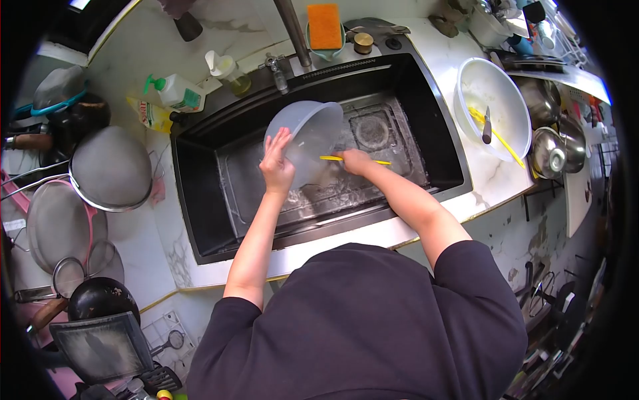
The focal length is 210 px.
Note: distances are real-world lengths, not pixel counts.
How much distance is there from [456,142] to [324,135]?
0.371 metres

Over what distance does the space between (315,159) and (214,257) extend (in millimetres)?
412

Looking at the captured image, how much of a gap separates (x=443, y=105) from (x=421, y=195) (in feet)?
0.860

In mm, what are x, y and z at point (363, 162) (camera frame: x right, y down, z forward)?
(120, -98, 471)

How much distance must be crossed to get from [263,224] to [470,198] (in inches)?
18.63

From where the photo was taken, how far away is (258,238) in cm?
37.4

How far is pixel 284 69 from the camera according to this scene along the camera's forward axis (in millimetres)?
434

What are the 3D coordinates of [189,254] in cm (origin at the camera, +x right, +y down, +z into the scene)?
(-36.0, 14.9, 50.3)

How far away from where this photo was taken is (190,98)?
0.408 m

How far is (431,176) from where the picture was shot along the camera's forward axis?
577 millimetres

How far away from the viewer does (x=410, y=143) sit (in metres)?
0.591

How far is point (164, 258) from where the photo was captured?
527mm

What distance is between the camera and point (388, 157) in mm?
603

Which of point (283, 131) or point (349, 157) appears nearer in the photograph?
point (283, 131)

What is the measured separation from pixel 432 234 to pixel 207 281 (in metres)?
0.566

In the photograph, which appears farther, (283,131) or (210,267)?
(210,267)

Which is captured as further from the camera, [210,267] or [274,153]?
[210,267]

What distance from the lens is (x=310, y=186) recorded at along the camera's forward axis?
652 millimetres

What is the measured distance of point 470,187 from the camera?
1.271ft

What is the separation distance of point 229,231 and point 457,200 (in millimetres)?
694

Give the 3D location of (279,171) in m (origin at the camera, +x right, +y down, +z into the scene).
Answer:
(-0.062, -0.059, 0.366)
